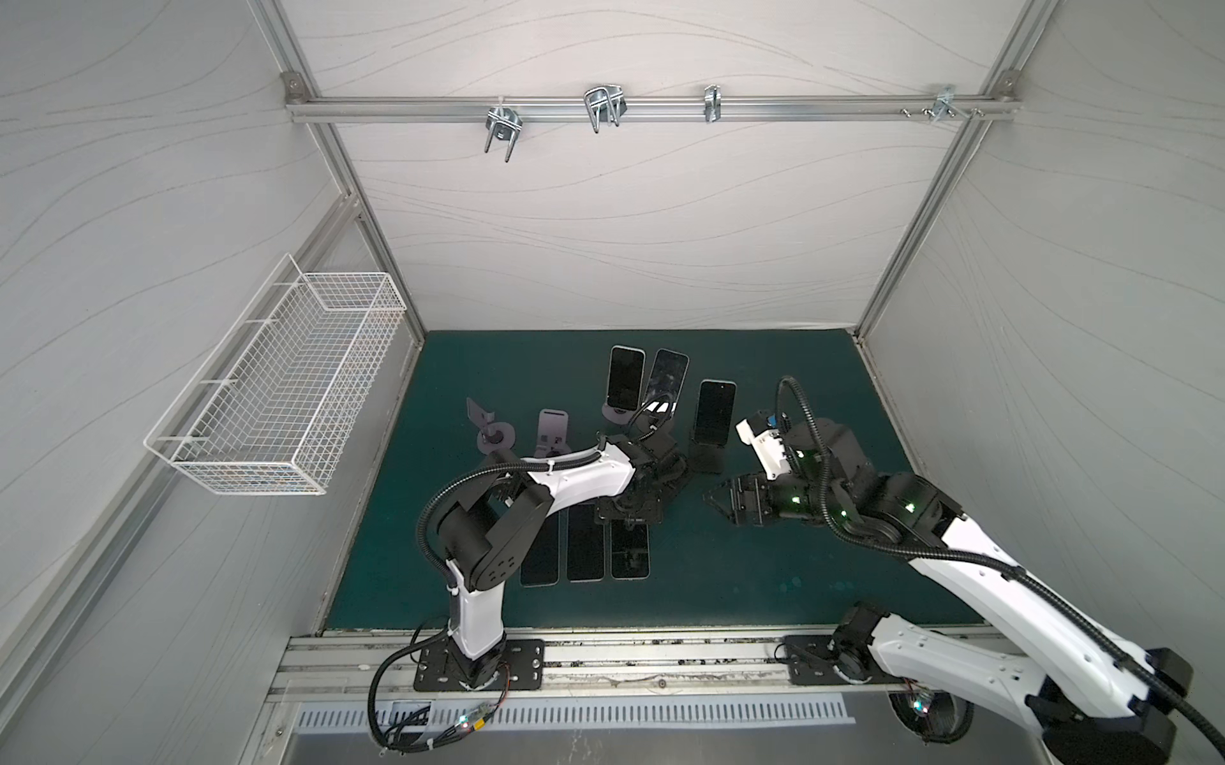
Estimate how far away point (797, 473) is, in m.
0.550
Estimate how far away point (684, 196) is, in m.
0.978
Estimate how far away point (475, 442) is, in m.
1.025
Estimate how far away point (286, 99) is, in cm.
78.1
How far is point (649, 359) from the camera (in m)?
0.975
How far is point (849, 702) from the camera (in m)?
0.726
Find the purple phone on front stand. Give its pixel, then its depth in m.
(585, 540), 0.870 m
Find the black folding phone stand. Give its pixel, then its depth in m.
(663, 493), 0.919 m
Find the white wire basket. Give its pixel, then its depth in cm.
(270, 409), 68.9 cm
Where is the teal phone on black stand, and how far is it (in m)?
(717, 401), 0.922 m
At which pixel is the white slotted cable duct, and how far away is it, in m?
(338, 720), 0.705 m
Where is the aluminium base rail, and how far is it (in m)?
(579, 661), 0.765 m
